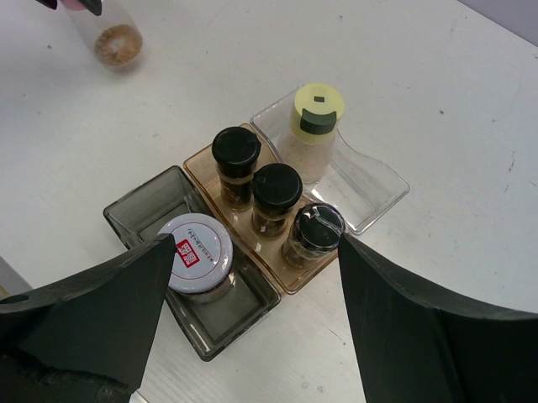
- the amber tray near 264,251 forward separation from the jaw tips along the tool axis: 10.4 cm
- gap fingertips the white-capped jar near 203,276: 11.0 cm
